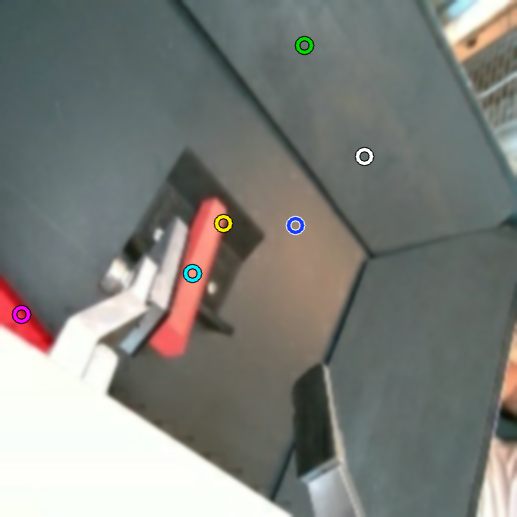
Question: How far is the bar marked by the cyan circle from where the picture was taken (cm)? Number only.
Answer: 28.8

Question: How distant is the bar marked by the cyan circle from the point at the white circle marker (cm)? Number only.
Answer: 29.1

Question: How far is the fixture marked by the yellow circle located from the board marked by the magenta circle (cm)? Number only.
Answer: 19.4

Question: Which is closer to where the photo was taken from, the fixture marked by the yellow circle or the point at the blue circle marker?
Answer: fixture marked by the yellow circle

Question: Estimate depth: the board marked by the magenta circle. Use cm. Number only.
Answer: 25.7

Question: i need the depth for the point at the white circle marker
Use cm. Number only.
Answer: 45.1

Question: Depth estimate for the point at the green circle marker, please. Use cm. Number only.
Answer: 39.9

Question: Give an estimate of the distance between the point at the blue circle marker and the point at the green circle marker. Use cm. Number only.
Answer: 17.6

